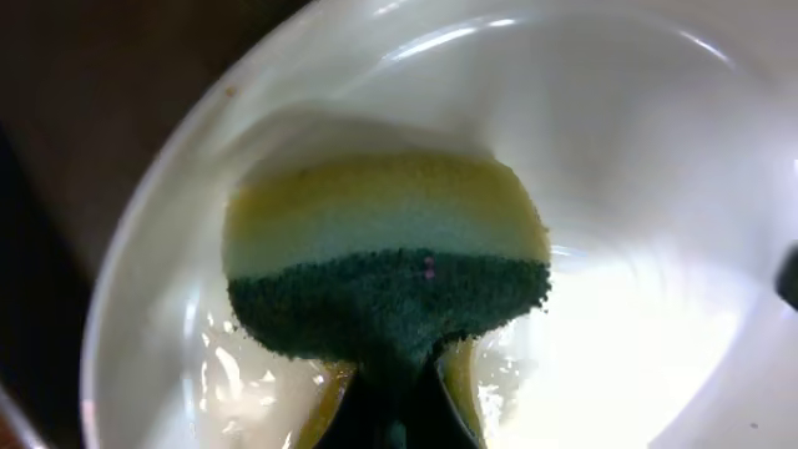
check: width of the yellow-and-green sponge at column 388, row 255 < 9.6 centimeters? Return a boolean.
True
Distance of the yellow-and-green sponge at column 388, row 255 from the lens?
~8.1 centimeters.
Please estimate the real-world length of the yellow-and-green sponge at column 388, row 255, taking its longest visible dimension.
~7.5 centimeters.
